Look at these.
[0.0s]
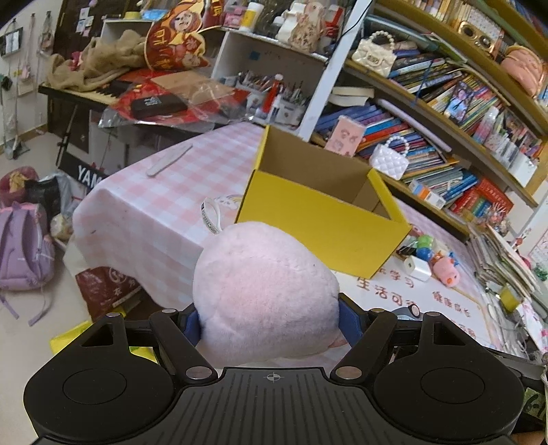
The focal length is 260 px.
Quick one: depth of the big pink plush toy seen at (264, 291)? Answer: That's 115 mm.
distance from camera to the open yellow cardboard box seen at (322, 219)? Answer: Roughly 340 mm from the viewpoint.
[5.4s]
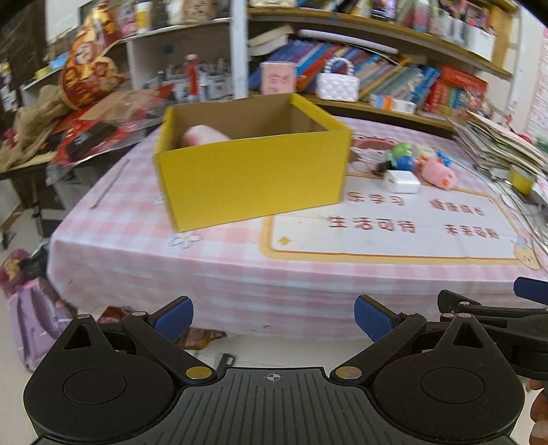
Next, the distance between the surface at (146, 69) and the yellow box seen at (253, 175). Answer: It's about 858 mm.
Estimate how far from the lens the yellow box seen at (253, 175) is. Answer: Looks like 300 mm.
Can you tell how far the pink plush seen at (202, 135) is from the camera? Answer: The camera is 386 mm from the pink plush seen at (202, 135).
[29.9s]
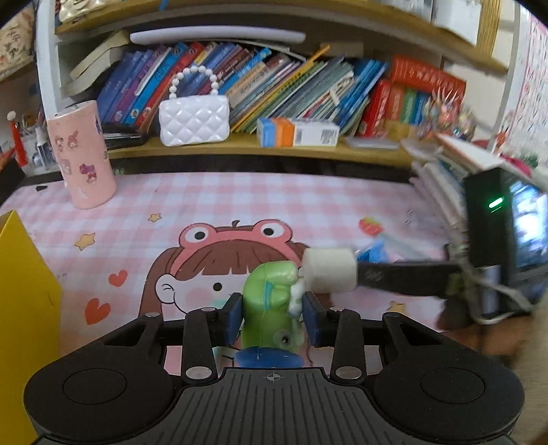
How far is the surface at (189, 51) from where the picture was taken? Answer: It's 360 mm away.
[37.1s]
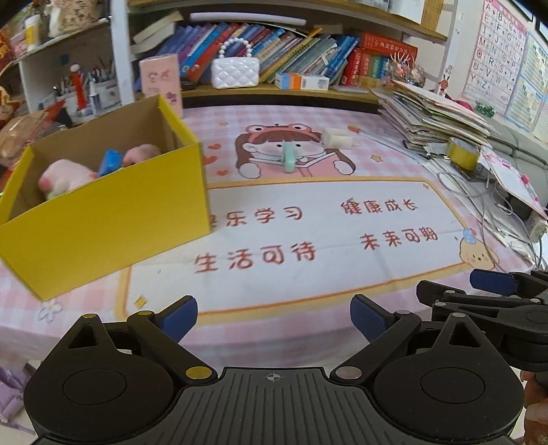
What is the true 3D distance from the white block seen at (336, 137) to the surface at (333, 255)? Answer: I'd say 271 mm.
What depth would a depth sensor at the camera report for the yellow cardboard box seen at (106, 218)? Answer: About 200 mm from the camera.
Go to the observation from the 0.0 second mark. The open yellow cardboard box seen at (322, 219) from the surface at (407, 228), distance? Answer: Somewhere around 128 mm.
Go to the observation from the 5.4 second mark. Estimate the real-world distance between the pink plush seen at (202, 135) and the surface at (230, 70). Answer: Best guess: 622 mm.
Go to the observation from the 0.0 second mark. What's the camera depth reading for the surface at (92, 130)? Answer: 1065 mm.
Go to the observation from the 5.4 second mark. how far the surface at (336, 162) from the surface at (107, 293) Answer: 447 mm or so.
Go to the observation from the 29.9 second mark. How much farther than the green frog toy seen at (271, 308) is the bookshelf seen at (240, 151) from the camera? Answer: It's 292 mm deeper.
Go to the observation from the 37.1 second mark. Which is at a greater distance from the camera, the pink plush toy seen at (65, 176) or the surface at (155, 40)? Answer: The surface at (155, 40) lies farther out.
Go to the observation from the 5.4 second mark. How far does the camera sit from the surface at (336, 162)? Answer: Roughly 321 mm.
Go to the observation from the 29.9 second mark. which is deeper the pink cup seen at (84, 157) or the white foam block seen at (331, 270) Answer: The pink cup is the farther one.
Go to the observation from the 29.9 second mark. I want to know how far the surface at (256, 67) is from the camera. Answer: Maybe 393 mm.
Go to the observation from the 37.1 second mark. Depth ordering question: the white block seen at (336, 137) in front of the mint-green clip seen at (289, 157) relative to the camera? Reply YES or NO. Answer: NO
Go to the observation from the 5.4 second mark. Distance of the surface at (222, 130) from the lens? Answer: It's about 446 mm away.
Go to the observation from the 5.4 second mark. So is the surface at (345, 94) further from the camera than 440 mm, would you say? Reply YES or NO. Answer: YES
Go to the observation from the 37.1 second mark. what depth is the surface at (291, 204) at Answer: I'd say 345 mm.
